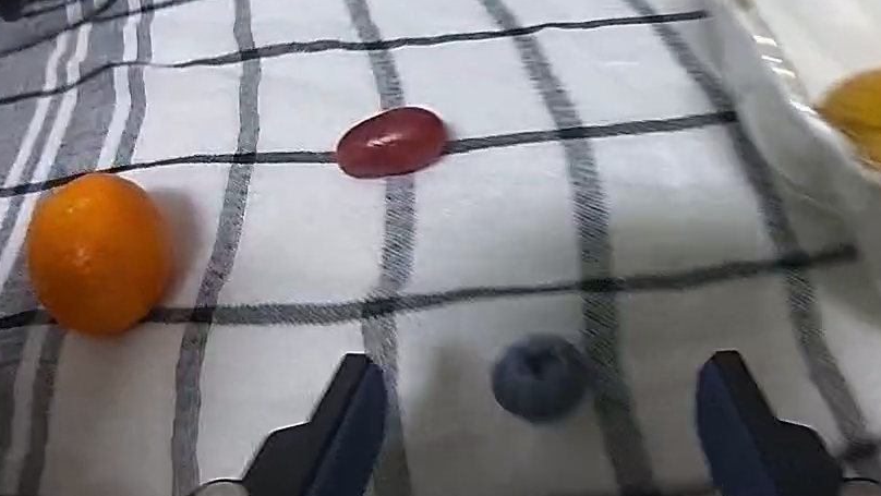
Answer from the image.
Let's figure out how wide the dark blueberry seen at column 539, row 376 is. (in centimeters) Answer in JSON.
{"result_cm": 2.1}
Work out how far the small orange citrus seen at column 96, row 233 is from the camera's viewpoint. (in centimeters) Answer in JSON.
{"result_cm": 15.1}
